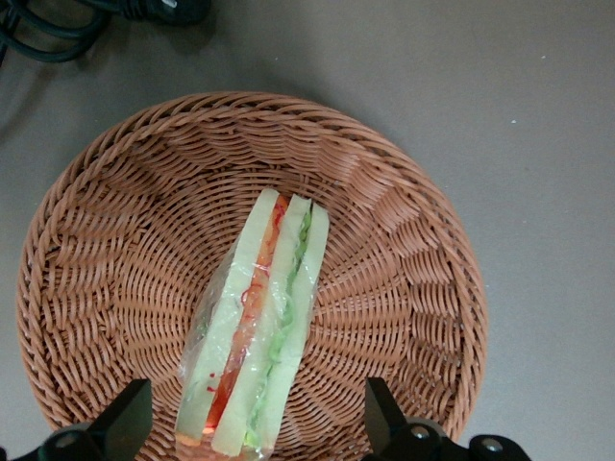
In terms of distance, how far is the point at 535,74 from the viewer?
239 mm

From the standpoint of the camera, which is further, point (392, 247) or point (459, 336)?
point (392, 247)

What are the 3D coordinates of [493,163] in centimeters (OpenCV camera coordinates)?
(12.4, -4.8, 25.0)

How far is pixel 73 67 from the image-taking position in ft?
0.849

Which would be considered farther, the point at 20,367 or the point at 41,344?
the point at 20,367

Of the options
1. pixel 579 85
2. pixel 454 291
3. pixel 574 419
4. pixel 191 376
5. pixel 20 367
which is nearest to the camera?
pixel 191 376

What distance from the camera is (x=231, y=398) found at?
0.528 feet

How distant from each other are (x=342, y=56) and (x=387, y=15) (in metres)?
0.037

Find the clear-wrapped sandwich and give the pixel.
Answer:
(257, 326)

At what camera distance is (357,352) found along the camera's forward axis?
0.864 feet

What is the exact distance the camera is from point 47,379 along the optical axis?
244 mm

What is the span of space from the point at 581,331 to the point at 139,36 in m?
0.373

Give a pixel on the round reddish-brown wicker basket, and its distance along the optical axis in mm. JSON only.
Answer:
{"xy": [404, 240], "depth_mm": 239}

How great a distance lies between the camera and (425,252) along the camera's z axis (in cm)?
22.8

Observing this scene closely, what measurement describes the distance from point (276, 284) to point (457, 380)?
0.419 ft

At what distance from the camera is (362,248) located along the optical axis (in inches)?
10.01

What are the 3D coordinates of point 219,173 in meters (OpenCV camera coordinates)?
(-0.061, -0.042, 0.252)

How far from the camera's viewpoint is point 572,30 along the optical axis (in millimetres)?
233

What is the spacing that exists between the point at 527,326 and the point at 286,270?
18.6cm
